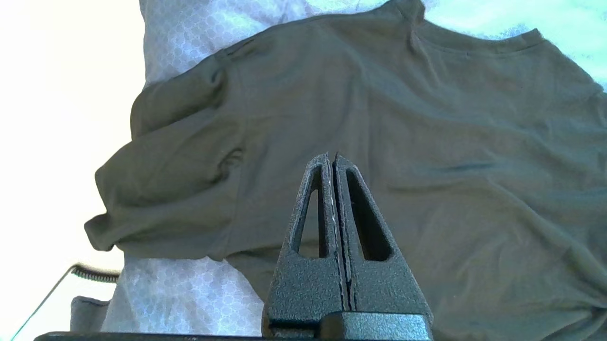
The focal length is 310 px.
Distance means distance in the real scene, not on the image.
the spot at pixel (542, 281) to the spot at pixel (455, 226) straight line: 14 centimeters
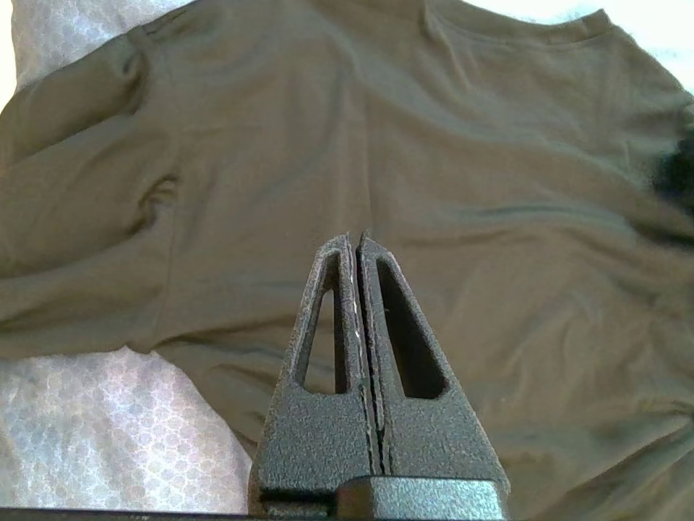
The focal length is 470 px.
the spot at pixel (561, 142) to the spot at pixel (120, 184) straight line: 30 centimeters
